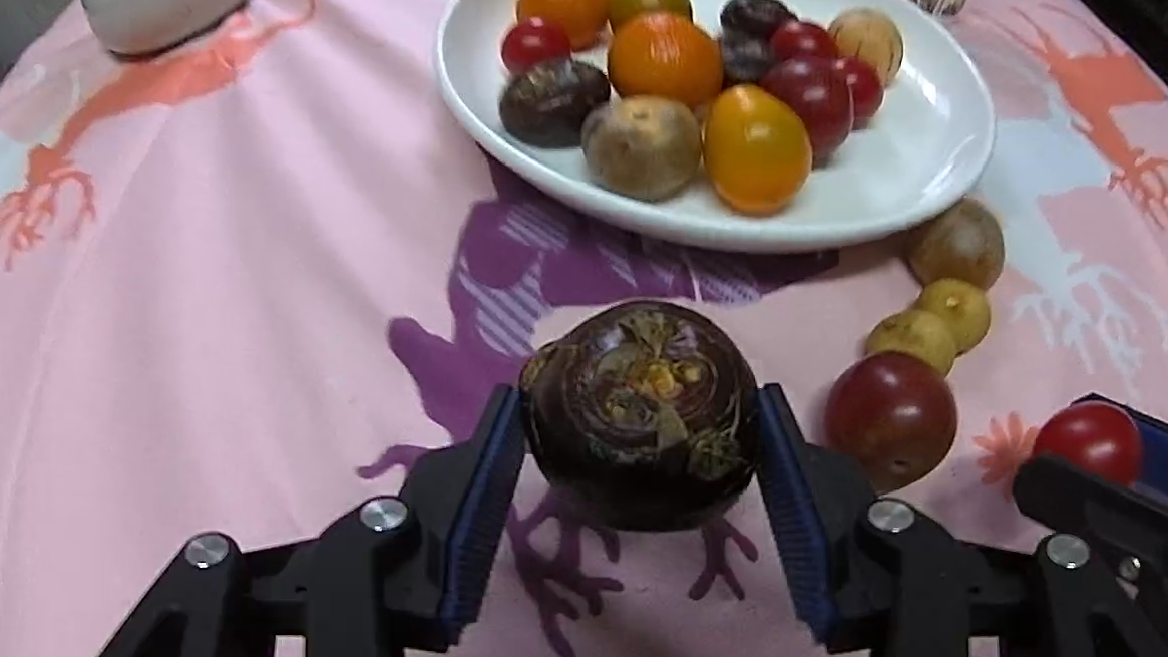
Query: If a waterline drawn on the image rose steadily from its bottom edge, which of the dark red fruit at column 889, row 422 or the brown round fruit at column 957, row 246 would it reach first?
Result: The dark red fruit.
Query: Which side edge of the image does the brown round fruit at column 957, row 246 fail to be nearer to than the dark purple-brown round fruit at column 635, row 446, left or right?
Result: Left.
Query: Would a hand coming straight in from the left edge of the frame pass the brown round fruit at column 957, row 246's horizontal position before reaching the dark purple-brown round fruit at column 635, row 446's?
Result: No.
